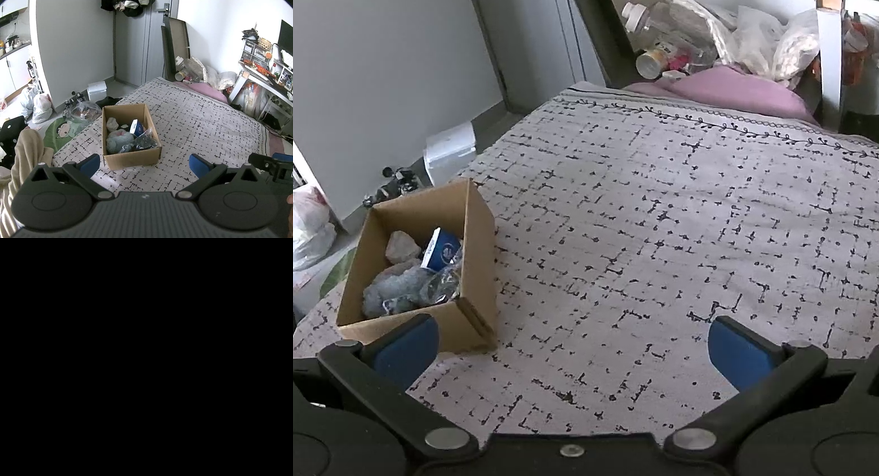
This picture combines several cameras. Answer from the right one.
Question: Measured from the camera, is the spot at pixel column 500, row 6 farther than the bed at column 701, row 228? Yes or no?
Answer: yes

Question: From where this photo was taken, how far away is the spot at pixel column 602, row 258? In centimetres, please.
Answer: approx. 49.9 cm

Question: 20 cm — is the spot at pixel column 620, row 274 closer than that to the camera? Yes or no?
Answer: no

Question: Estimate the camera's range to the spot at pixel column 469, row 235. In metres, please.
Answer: approx. 0.442 m

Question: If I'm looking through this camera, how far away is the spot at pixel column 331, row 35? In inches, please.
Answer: approx. 43.8 in

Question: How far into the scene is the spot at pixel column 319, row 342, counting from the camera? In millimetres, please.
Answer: approx. 476 mm

